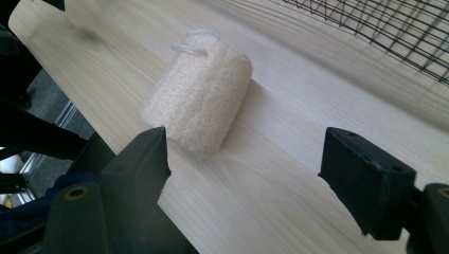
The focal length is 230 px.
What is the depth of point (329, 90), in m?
0.179
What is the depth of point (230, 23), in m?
0.224
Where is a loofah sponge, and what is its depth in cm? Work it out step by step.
Position in the image: (192, 103)
Opposite edges: (174, 140), (222, 44)
Size in pixels = sqrt((222 - 174)^2 + (140 - 44)^2) = 107 px
True size: about 7.3 cm
Distance from the camera = focal length * true size / size in pixels = 230 * 7.3 / 107 = 15.7 cm
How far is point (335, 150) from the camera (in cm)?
9.2
